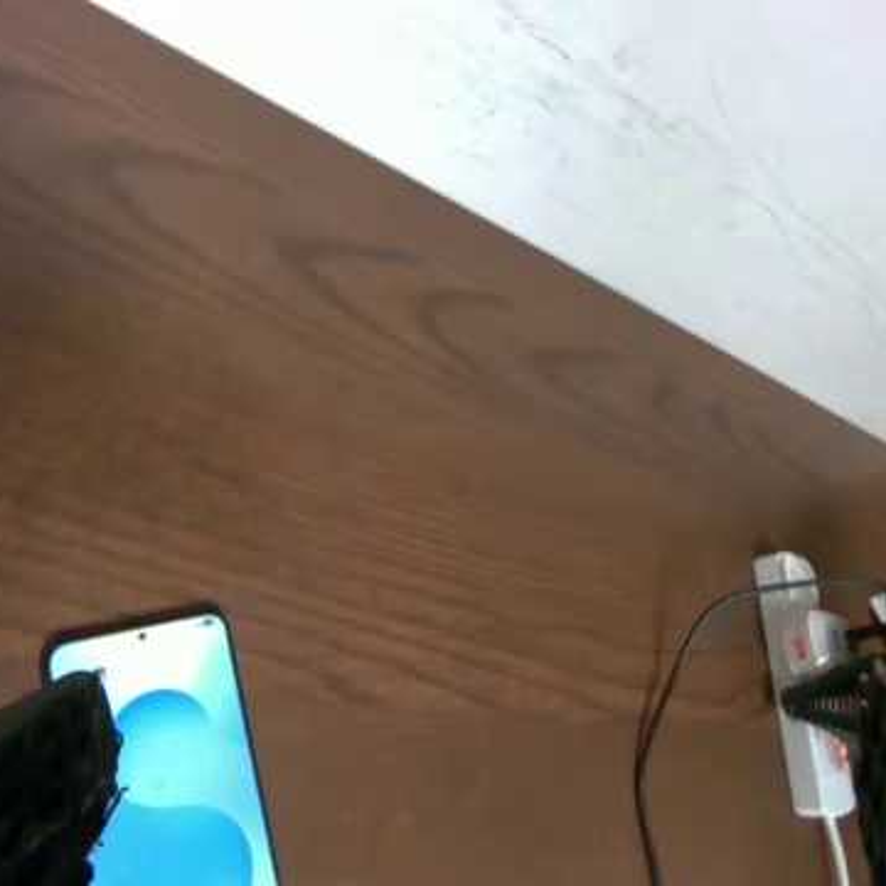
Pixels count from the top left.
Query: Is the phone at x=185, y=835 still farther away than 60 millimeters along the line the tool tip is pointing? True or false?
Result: true
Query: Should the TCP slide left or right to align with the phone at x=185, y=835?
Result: left
